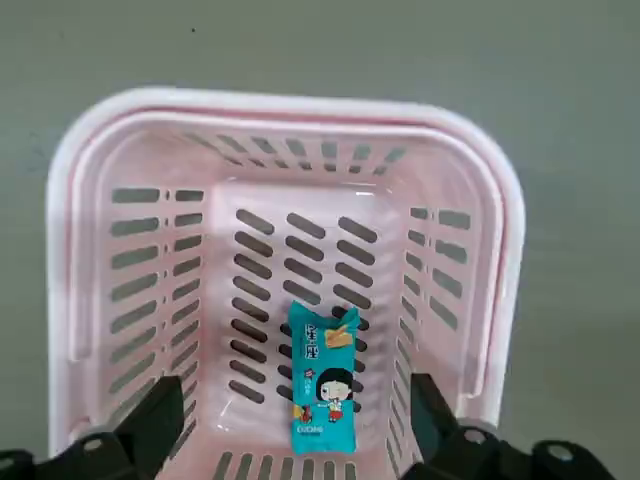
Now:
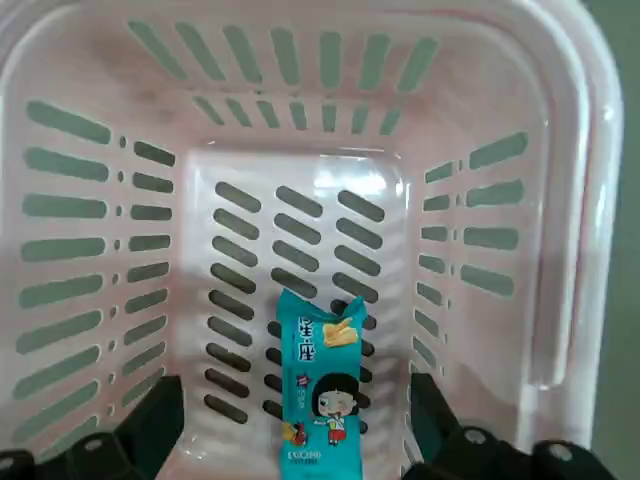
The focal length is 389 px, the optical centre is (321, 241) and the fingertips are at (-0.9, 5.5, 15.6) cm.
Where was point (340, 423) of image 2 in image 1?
[338, 406]
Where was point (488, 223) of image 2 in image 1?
[447, 271]
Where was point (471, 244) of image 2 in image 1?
[436, 282]
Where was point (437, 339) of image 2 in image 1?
[413, 346]
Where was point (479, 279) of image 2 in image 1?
[440, 311]
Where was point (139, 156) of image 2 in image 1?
[179, 202]
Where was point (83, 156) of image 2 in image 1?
[143, 216]
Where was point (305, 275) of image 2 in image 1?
[310, 286]
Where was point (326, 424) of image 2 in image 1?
[327, 406]
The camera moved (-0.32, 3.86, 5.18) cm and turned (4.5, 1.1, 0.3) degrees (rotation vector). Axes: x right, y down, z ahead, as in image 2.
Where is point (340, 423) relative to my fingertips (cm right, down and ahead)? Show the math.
Match in image 1: (338, 406)
Lens distortion: small
Corrected for the turn = (338, 406) rotated by (-4.5, -1.1, -0.3) degrees = (332, 443)
Parallax in y = 443 - 423 = 20 px
Pixels from centre = 443 - 241 = 202 px
Depth = (focal length * move down - pixels from centre * move ahead) / parallax = (389 * 3.86 - 202 * 5.18) / 20 = (1501.54 - 1046.36) / 20 = 455.18 / 20 = 22.8 cm
Right of the camera = (x - centre x) * depth / focal length = (340 - 321) * 22.8 / 389 = 1.1 cm
Down from the camera = (y - centre y) * depth / focal length = (423 - 241) * 22.8 / 389 = 10.7 cm
Offset = (right, down, depth) - fingertips = (1.1, 10.7, 22.8) - (-0.9, 5.5, 15.6) = (2.0, 5.2, 7.2) cm
Would the fingertips close on that exact spot? no
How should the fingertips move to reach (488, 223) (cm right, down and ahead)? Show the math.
Match in image 1: (447, 271)
Lens distortion: small
Corrected for the turn = (447, 271) rotated by (-4.5, -1.1, -0.3) degrees = (440, 301)
Parallax in y = 301 - 223 = 78 px
Pixels from centre = 301 - 241 = 60 px
Depth = (focal length * move down - pixels from centre * move ahead) / parallax = (389 * 3.86 - 60 * 5.18) / 78 = (1501.54 - 310.8) / 78 = 1190.74 / 78 = 15.3 cm
Right of the camera = (x - centre x) * depth / focal length = (488 - 321) * 15.3 / 389 = 6.6 cm
Down from the camera = (y - centre y) * depth / focal length = (223 - 241) * 15.3 / 389 = -0.7 cm
Offset = (right, down, depth) - fingertips = (6.6, -0.7, 15.3) - (-0.9, 5.5, 15.6) = (7.5, -6.2, -0.3) cm
Would the fingertips close on that exact spot? no
